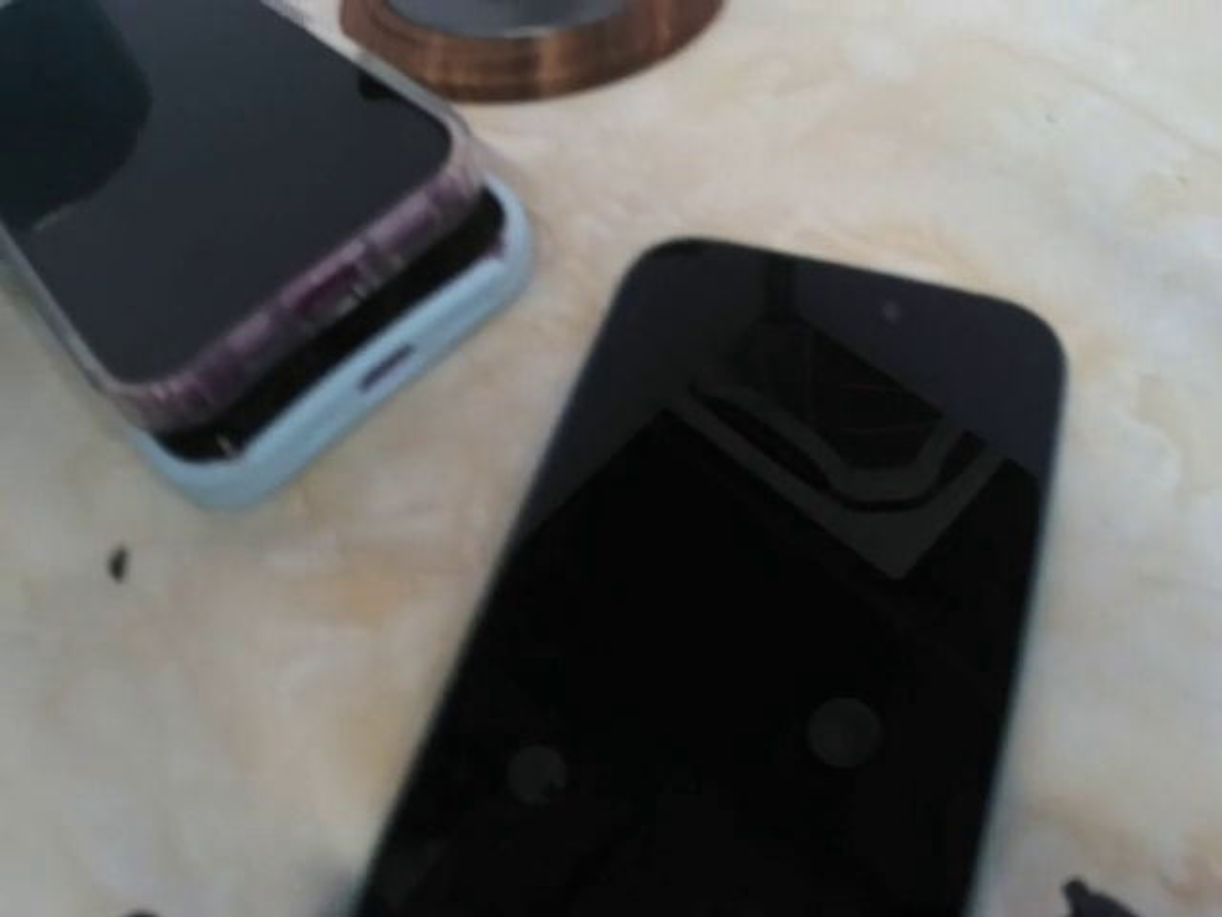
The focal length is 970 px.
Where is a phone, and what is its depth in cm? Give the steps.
Position in the image: (732, 688)
Opposite edges: (500, 569), (1015, 680)
Size in the image = √((1015 − 500)² + (680 − 569)²) = 527 px
Physical size ≈ 6.9 cm
Depth = focal length × physical size ÷ size in the image = 970 × 6.9 ÷ 527 = 12.7 cm
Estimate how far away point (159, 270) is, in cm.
15.1
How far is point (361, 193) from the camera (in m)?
0.15
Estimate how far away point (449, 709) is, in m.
0.12
